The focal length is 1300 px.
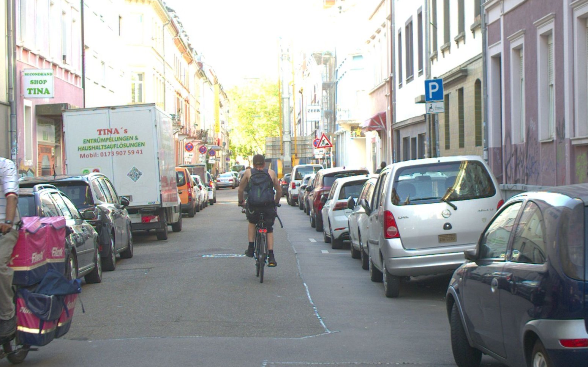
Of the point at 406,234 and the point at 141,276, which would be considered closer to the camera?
the point at 406,234

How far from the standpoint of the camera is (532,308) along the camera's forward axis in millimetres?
8013

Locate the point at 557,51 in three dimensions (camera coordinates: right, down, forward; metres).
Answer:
(4.90, -2.44, 24.23)

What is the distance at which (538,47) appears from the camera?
83.8ft

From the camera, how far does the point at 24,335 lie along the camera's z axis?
9.98m

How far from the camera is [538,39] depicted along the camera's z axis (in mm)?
25494

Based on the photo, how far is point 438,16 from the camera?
134 ft

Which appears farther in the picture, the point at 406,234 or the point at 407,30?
the point at 407,30

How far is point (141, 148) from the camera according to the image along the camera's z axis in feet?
98.7

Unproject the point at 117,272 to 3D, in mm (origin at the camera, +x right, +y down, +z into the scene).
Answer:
(-2870, 1450, 21227)

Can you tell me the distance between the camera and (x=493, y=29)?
3085 cm

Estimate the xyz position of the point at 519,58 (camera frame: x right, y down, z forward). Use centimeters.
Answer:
(475, -262, 2739)

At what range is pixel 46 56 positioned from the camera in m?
38.2

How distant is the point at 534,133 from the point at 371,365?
17120 mm

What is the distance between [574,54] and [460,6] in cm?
1426

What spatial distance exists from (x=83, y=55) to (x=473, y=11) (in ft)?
54.8

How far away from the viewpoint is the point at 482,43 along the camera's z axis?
32721mm

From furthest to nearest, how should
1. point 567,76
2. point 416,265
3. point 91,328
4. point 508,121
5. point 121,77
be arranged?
point 121,77 > point 508,121 > point 567,76 > point 416,265 > point 91,328

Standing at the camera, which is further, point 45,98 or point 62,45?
point 62,45

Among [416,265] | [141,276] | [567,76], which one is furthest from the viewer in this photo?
[567,76]

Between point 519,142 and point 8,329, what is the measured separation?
18.9 m

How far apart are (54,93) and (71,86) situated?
21.6 feet

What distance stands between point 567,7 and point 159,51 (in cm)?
5813
